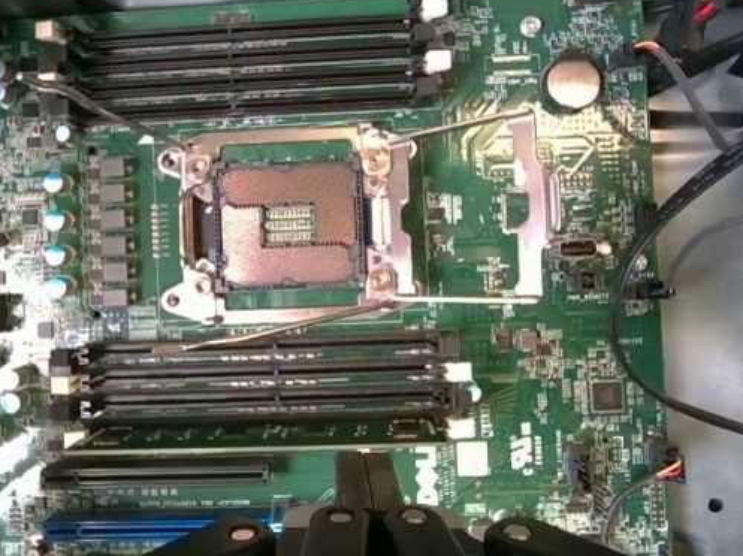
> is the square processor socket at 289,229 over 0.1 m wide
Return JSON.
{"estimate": false}
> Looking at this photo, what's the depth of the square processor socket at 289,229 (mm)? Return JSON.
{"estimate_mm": 233}
